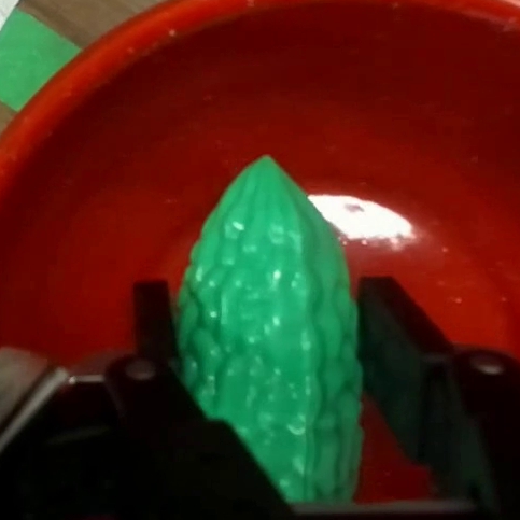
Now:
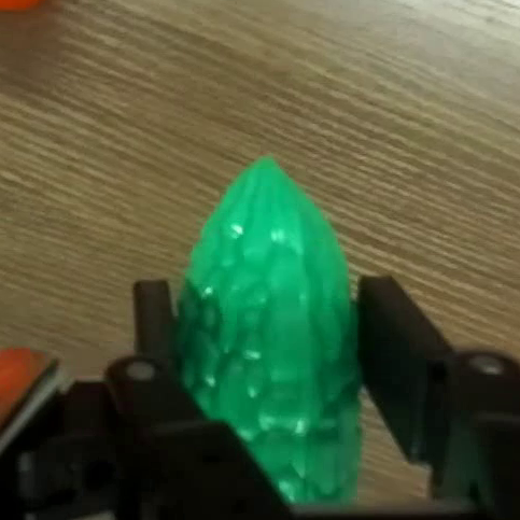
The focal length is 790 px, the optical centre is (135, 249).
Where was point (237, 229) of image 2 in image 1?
moved
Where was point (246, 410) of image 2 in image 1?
moved
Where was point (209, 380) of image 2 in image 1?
moved
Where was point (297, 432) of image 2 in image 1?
moved
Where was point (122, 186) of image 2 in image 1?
out of view
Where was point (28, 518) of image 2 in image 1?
on the gripper
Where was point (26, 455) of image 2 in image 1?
on the gripper
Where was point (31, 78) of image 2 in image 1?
out of view
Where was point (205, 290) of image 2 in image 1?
moved
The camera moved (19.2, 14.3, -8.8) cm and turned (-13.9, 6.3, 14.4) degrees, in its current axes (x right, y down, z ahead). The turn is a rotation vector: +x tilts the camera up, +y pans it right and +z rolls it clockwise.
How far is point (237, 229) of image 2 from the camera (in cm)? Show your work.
Match in image 1: it moved, so can't triangulate
Depth ≈ 15.9 cm
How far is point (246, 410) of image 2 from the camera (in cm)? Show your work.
Match in image 1: it moved, so can't triangulate
Depth ≈ 15.0 cm
